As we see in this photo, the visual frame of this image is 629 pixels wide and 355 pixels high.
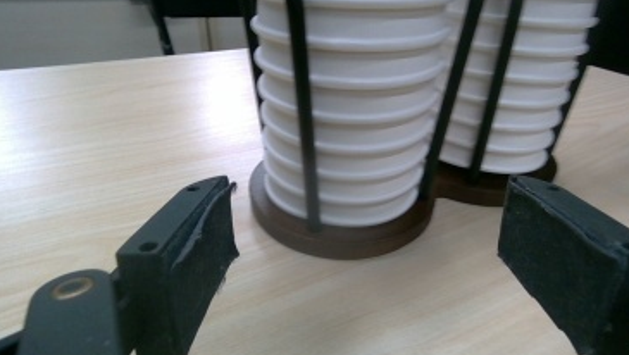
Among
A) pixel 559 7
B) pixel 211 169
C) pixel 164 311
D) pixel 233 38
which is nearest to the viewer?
pixel 164 311

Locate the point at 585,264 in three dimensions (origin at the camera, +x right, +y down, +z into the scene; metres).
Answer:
(0.051, 0.017, 0.068)

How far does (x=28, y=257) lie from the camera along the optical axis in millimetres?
181

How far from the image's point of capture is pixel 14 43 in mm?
1226

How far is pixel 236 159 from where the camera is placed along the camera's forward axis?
0.260 metres

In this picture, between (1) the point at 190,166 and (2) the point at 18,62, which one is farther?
(2) the point at 18,62

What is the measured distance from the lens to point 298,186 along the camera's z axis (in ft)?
0.585

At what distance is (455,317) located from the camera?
15.5cm

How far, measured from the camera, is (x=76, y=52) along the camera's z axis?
1.305 m

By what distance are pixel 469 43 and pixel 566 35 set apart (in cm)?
6.3

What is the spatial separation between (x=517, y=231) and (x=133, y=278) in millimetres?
85

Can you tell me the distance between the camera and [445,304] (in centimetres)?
16.0

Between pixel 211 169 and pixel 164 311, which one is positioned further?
pixel 211 169

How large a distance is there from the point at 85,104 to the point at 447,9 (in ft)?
1.030

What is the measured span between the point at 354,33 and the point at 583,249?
98 mm

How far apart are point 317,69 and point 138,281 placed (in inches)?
3.95

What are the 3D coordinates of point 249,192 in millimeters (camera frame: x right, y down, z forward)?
(-39, 9, 228)

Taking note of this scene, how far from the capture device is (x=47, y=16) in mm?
1222

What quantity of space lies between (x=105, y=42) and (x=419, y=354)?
4.952 feet

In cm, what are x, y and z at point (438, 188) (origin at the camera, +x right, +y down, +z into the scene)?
(7.5, 0.7, 22.3)

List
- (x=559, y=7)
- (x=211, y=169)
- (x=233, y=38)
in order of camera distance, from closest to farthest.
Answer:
(x=559, y=7) → (x=211, y=169) → (x=233, y=38)

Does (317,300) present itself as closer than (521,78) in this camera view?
Yes

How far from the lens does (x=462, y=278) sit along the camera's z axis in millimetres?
172
